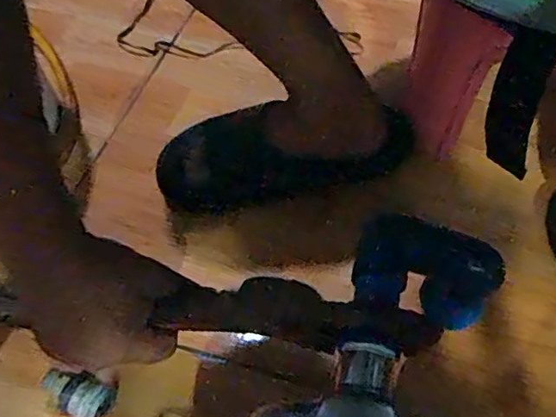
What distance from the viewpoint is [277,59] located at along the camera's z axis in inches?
21.88

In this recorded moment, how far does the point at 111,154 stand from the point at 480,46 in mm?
417

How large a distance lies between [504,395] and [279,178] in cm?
29.7

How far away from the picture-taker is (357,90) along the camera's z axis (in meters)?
0.584

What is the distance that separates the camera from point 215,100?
728 millimetres

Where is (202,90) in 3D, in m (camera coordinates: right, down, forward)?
(-0.089, -0.143, 0.728)

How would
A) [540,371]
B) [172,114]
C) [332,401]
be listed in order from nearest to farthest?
[332,401] → [540,371] → [172,114]

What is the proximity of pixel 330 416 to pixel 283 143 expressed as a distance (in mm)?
304

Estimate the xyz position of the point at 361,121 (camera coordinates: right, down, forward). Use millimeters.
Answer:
(87, -89, 595)

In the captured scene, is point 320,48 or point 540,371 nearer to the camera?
point 540,371

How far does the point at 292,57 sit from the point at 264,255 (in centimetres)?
19.6

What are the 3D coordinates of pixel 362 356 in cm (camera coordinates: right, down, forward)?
(5.5, 9.6, 37.4)

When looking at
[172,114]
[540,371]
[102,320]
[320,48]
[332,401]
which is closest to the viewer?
[332,401]

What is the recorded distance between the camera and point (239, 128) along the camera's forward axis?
2.017 ft

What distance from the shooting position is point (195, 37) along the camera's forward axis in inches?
30.15

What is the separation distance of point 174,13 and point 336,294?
0.442 metres

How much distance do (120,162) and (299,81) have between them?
24.0 centimetres

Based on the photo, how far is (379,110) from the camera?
1.951 feet

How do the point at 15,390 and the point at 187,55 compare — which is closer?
the point at 15,390

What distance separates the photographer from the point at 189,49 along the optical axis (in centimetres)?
75.7

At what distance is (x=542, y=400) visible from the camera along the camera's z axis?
487 millimetres

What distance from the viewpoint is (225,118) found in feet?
2.100

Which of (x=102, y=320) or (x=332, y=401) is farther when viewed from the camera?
(x=102, y=320)
